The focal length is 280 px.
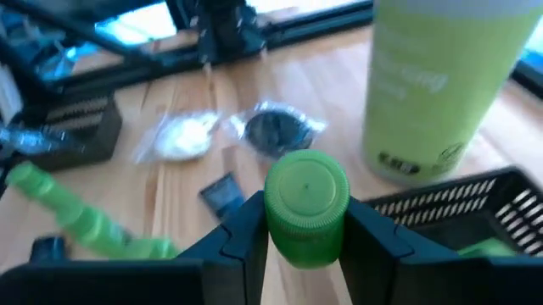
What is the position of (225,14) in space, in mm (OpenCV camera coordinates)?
(-89, -238, 470)

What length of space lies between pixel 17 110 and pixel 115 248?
363 millimetres

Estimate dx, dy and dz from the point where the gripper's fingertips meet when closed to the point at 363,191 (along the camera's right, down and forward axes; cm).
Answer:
(8.3, 2.4, 18.9)

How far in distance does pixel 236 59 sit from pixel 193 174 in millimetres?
253

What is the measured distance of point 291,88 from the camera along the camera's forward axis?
1.425ft

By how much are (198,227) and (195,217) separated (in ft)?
0.04

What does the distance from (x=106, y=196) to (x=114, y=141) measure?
92mm

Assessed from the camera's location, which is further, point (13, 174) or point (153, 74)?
point (153, 74)

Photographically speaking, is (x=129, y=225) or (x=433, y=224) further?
(x=129, y=225)

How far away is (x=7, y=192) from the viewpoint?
0.38 metres

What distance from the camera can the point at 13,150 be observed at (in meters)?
0.35

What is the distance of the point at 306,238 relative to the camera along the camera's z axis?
0.08 meters

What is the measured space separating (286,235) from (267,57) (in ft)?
1.55

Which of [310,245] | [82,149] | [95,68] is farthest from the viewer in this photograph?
[95,68]

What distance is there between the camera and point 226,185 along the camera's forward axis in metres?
0.32

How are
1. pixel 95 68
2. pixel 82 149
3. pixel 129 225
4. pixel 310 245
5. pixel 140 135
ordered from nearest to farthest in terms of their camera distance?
pixel 310 245
pixel 129 225
pixel 82 149
pixel 140 135
pixel 95 68

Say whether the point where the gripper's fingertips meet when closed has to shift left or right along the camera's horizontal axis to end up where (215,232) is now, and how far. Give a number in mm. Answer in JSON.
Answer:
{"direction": "left", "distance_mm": 26}

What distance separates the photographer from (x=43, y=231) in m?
0.33

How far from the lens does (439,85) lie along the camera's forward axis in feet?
0.63

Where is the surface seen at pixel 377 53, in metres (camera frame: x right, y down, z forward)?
(0.080, -0.079, 0.217)

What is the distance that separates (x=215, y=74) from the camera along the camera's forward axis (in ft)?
1.62

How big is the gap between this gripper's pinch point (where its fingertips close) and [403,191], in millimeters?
155

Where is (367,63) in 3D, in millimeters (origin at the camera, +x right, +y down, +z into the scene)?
(149, -147, 449)

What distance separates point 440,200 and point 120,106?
492 mm

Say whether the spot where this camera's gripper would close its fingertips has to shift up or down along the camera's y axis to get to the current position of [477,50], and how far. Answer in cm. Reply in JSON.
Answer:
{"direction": "up", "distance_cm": 8.2}

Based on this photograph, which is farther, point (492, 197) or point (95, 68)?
point (95, 68)

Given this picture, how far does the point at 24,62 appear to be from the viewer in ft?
1.49
